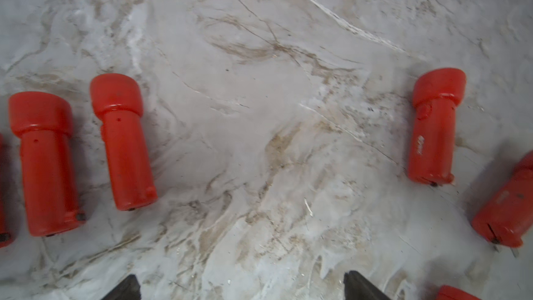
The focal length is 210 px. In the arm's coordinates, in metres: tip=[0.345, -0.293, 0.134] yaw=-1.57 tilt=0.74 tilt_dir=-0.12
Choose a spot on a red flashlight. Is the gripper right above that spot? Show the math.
Red flashlight: pixel (41, 116)
Spot straight below the gripper: (229, 252)
Gap right in the image ≈ -0.174 m
Gap up in the image ≈ 0.115 m
Image right, in the arm's axes = (cos(yaw), sin(yaw)) = (cos(-1.57), sin(-1.57)) = (0.001, -1.000)
Image up, in the arm's axes = (-sin(yaw), cos(yaw)) = (1.000, 0.001)
Move = gap right · image right + gap up · image up = -0.174 · (0.001, -1.000) + 0.115 · (1.000, 0.001) = (0.115, 0.174) m
Target = tip + move = (0.345, -0.293) + (0.115, 0.174) = (0.460, -0.119) m
Length of the move = √(0.115² + 0.174²) = 0.209 m
Lined up (within 0.02 m)? 0.209 ≥ 0.02, so no
